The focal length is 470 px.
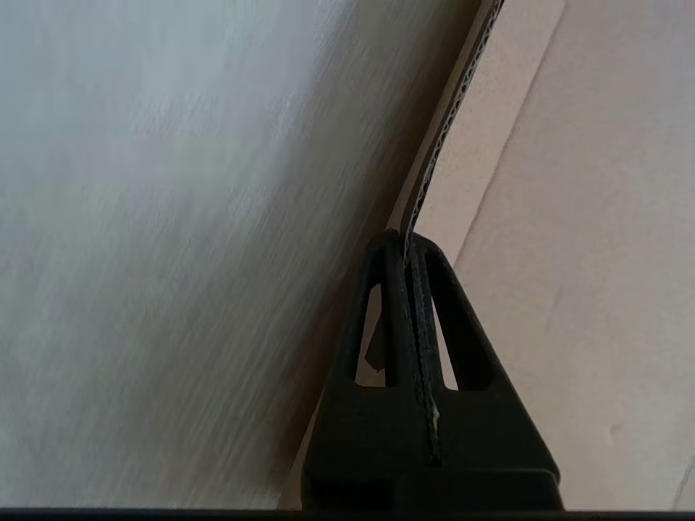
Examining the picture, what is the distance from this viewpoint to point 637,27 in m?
0.184

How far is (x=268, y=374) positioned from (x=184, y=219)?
67 millimetres

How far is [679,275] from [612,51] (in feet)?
0.323

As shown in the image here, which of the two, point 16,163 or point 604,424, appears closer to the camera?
point 16,163

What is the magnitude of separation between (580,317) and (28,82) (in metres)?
0.211

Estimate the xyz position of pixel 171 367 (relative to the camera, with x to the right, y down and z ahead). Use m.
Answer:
(-0.064, 0.039, 0.173)

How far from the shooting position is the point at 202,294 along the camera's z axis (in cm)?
17.2

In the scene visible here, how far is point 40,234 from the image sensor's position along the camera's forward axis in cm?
14.8

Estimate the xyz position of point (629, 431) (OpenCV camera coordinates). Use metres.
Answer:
(0.125, 0.076, 0.204)

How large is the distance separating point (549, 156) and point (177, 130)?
0.457 feet

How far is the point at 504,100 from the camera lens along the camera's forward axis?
7.05 inches

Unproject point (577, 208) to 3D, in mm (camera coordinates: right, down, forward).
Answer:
(94, -21, 189)

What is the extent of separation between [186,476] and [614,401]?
0.181 meters

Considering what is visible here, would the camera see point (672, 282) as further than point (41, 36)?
Yes

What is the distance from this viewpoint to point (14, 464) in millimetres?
158

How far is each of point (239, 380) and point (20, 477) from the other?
0.078 meters

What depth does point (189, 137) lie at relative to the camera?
6.29 inches

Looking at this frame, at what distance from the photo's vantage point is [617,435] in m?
0.204

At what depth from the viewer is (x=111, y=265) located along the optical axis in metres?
0.158

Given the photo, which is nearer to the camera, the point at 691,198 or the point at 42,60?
the point at 42,60

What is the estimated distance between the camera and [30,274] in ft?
0.490
